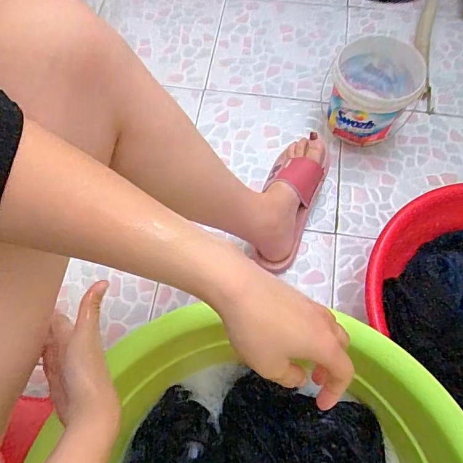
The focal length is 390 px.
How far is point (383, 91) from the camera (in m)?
0.672
